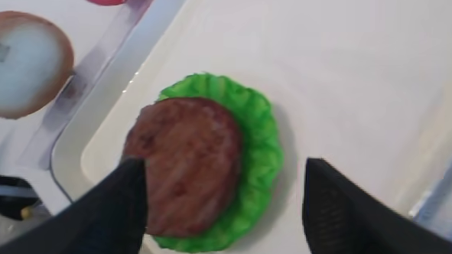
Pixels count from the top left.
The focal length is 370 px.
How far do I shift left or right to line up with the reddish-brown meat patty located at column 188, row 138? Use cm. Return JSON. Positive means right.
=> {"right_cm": -2.2}
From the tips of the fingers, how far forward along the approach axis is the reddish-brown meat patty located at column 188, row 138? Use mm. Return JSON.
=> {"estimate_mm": 100}
